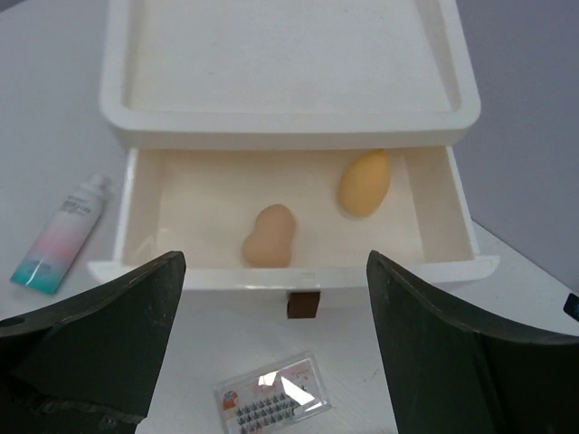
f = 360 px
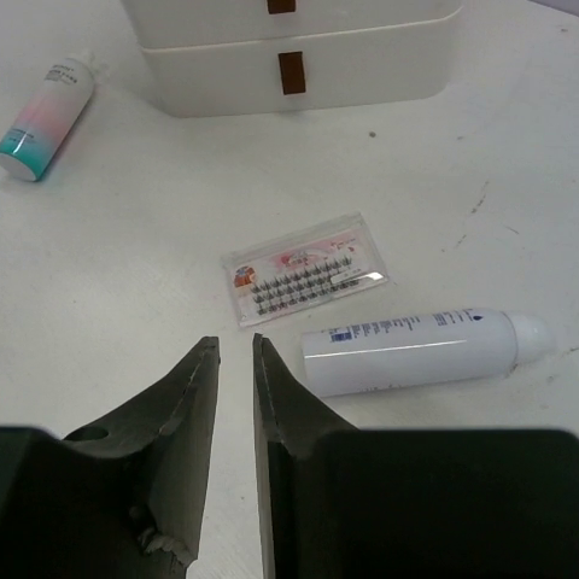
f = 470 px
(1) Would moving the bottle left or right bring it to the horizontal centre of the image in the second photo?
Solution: left
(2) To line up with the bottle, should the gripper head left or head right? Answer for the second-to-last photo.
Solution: left
